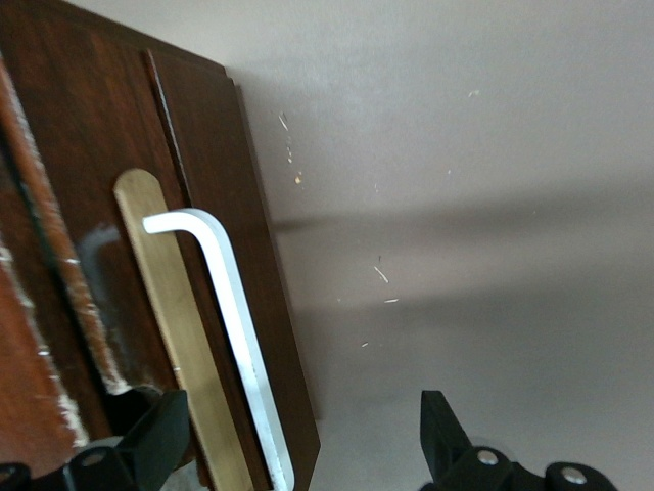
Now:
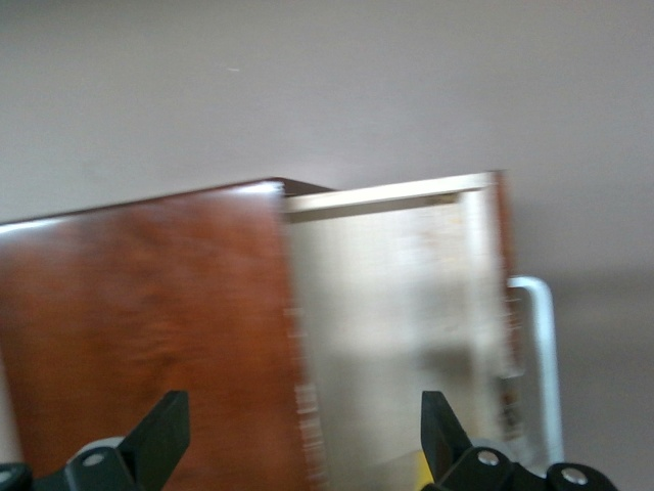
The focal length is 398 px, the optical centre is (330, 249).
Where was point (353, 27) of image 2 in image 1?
out of view
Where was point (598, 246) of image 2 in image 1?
[618, 122]
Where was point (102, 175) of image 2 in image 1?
out of view
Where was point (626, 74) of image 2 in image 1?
out of view
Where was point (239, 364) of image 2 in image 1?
out of view
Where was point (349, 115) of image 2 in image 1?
out of view
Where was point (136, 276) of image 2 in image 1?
out of view
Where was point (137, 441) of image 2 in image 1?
on the gripper
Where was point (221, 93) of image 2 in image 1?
out of view
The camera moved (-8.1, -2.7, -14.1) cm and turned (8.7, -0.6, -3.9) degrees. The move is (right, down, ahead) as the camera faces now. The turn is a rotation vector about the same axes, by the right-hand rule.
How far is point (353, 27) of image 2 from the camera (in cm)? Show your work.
Match in image 1: out of view, so can't triangulate
Estimated depth ≈ 43.4 cm
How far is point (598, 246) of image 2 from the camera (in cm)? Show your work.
Match in image 1: (618, 122)
Lens distortion: small
Without the rotation = (618, 122) rotated by (-8.7, 0.6, 3.9) degrees = (621, 204)
Parallax in y = 204 - 246 = -42 px
Pixels from centre = 204 - 249 = -45 px
Depth = (focal length × move down - pixels from centre × move ahead) / parallax = (398 × (-2.7) - (-45) × (-14.1)) / (-42) = (-1074.6 - 634.5) / (-42) = -1709.1 / (-42) = 40.7 cm
